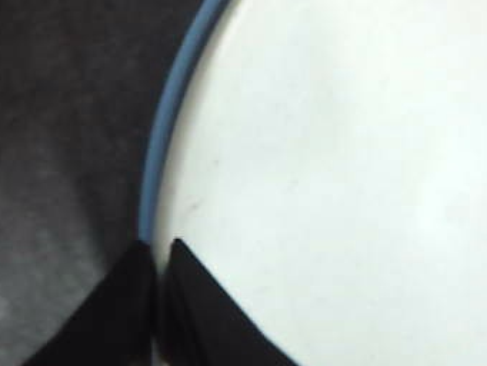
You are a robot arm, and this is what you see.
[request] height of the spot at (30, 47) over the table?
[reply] around 0.0 centimeters
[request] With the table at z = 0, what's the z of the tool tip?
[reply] around 4.4 centimeters
